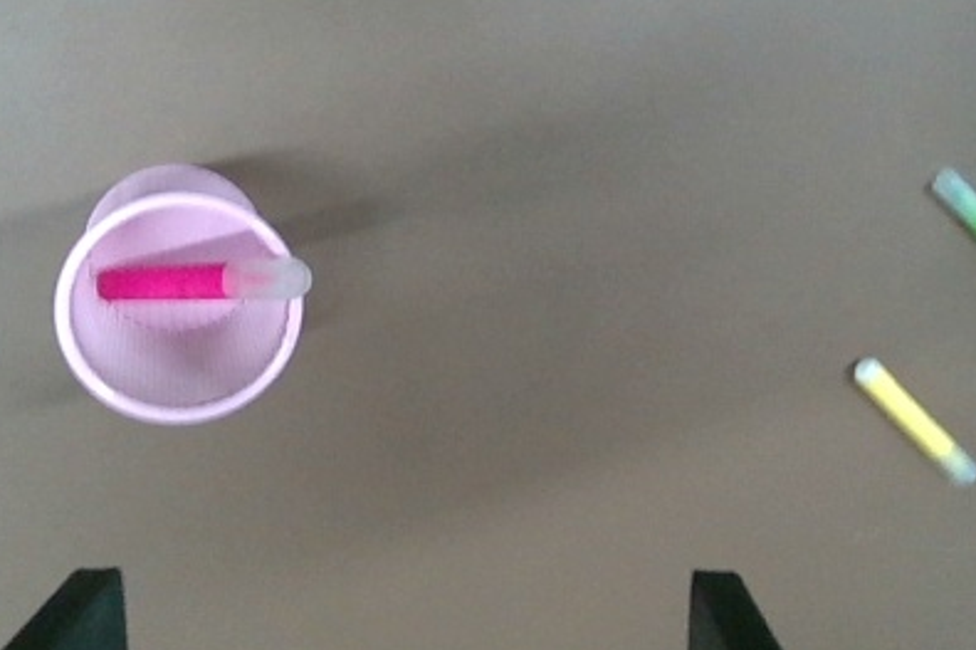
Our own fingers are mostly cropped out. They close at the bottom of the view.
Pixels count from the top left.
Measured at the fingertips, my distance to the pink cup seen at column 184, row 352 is 29.0 cm.
